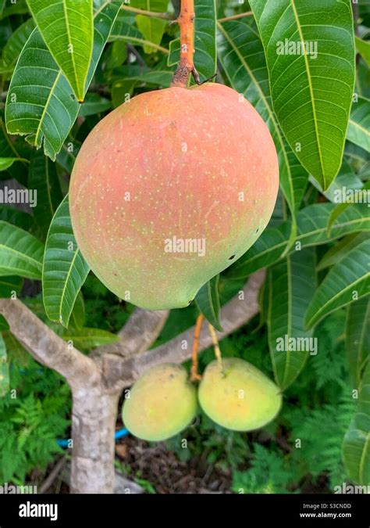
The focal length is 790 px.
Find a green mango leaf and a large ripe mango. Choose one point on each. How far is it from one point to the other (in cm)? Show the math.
Green mango leaf: pixel (258, 94), depth: about 50.2 cm
Large ripe mango: pixel (172, 192), depth: about 37.2 cm
Offset across the image: about 9.0 cm
Depth offset = 50.2 - 37.2 = 13.0 cm
Total distance = sqrt(offset across the image^2 + depth offset^2) = sqrt(9.0^2 + 13.0^2) = 15.8 cm
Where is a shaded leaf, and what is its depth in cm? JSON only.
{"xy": [62, 267], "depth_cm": 50.6}
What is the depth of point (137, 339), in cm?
74.5
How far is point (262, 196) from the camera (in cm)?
39.3
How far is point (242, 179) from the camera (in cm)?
38.2
